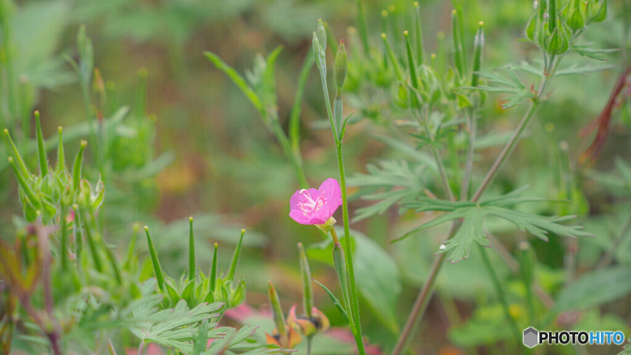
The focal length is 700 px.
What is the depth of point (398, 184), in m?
0.196
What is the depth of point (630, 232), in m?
0.265
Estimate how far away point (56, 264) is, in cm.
13.4
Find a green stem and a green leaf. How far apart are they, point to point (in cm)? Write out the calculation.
Green stem: at (517, 131), depth ~ 18.2 cm
Green leaf: at (479, 215), depth ~ 17.5 cm
Gap across the image ~ 2.4 cm
Depth gap = 18.2 - 17.5 = 0.7 cm
Straight-line distance = sqrt(gap across the image**2 + depth gap**2) = sqrt(2.4**2 + 0.7**2) = 2.5 cm
